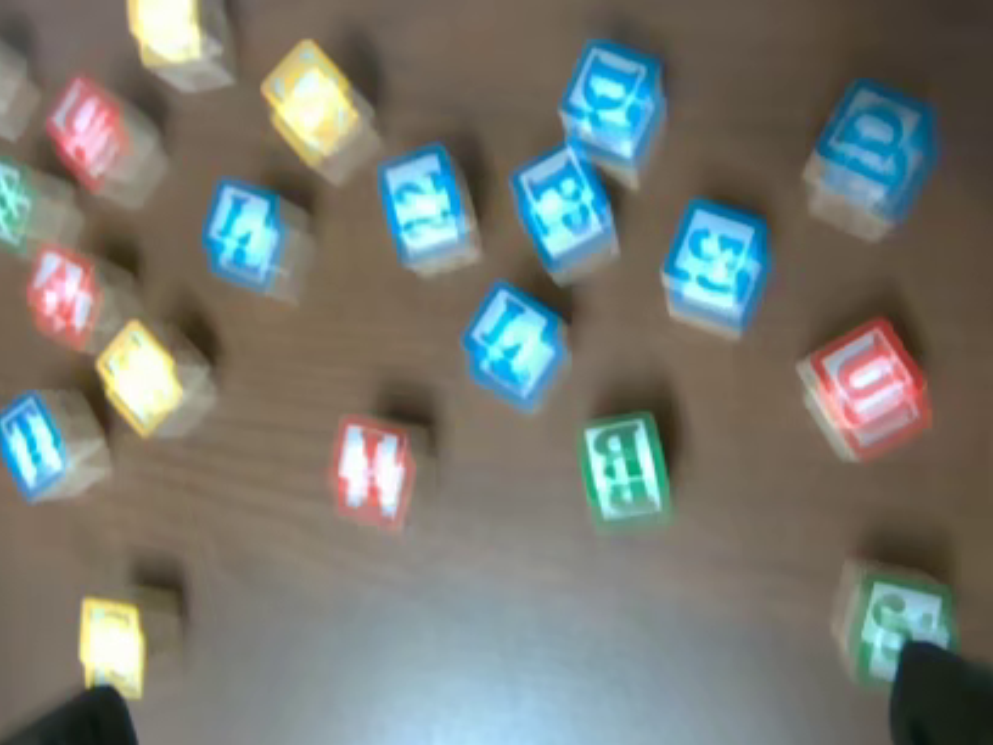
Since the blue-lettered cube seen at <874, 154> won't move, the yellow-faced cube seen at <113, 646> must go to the right in the image to meet it.
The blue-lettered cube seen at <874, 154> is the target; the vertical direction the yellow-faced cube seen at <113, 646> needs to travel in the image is up.
